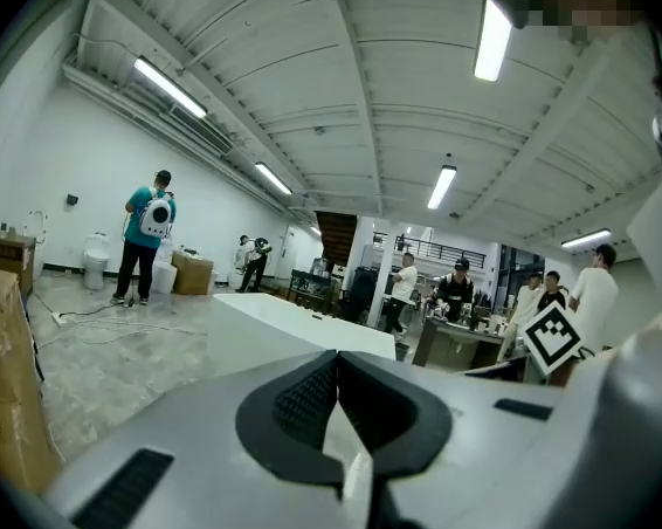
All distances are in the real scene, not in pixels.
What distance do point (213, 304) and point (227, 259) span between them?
3.351 metres

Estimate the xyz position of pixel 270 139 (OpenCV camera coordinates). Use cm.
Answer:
(-102.7, -210.8, 255.2)

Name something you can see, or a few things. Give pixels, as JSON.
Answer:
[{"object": "bathtub", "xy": [302, 322]}]

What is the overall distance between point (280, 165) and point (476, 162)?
3244 millimetres

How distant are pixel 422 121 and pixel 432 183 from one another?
1.377m

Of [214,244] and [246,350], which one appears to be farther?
[214,244]

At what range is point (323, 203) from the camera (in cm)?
483.2

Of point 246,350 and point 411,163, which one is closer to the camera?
point 246,350

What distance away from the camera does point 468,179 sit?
222.5cm

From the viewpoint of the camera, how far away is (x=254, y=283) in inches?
169.29

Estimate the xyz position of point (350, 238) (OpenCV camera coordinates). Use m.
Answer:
(0.617, -0.847, 5.599)

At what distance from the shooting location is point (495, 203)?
2.424m

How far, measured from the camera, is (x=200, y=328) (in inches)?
68.72

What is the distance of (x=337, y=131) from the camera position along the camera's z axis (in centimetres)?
215.9

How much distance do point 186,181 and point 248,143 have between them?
4.872ft

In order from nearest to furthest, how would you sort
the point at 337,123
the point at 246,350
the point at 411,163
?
the point at 246,350, the point at 337,123, the point at 411,163

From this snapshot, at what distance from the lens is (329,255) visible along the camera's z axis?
646.4 centimetres

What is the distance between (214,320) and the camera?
1285 millimetres
